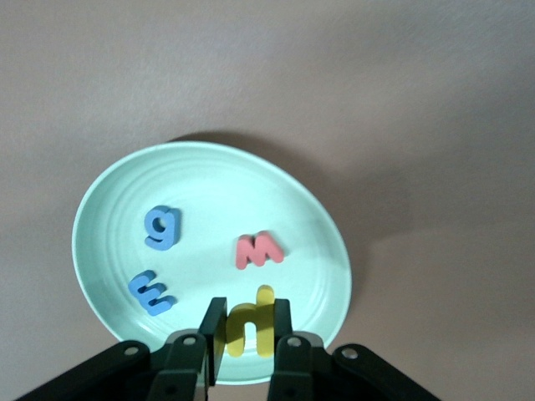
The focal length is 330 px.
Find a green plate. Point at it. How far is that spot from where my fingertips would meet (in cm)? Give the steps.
Where the fingertips would meet: pixel (249, 326), depth ≈ 16.4 cm
Green plate: pixel (229, 194), depth ≈ 22.4 cm
Forward = object depth − fingertip depth = 22.4 − 16.4 = 6.0 cm
Right of the fingertips ≈ -1.8 cm
Down from the fingertips ≈ -6.9 cm
Total distance = √(forward² + right² + down²) = √(6.0² + (-1.8)² + (-6.9)²) = 9.3 cm
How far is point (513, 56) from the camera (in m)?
0.179
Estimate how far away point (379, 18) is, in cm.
18.0
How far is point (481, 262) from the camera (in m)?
0.227
